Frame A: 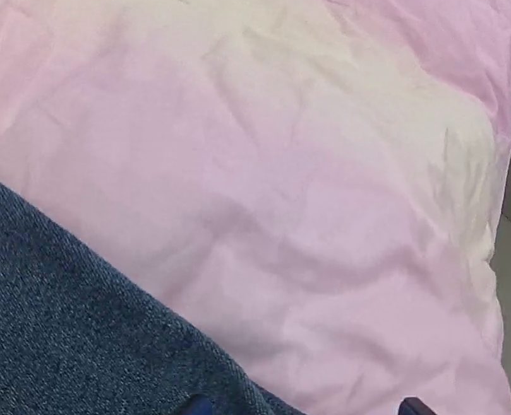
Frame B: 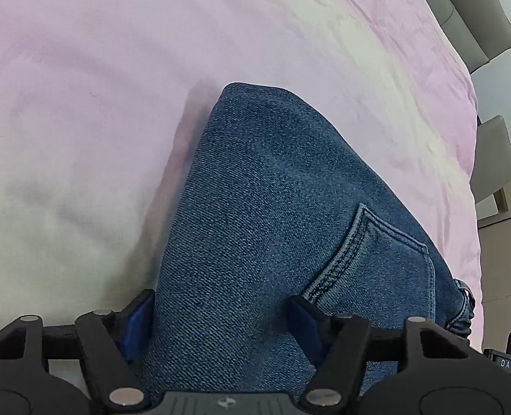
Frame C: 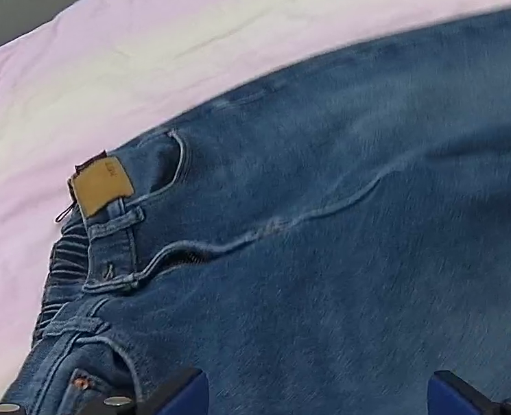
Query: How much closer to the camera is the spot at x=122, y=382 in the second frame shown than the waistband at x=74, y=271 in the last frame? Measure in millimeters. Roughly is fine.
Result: 371 millimeters
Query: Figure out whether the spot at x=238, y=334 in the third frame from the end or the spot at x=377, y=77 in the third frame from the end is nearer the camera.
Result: the spot at x=238, y=334 in the third frame from the end
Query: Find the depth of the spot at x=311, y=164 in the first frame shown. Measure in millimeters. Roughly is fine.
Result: 274 millimeters
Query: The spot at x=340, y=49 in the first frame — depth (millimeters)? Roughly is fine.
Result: 396 millimeters
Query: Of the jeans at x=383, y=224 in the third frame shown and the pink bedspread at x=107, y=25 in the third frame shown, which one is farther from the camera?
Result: the pink bedspread
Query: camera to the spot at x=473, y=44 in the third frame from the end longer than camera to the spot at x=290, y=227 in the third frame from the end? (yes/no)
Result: yes
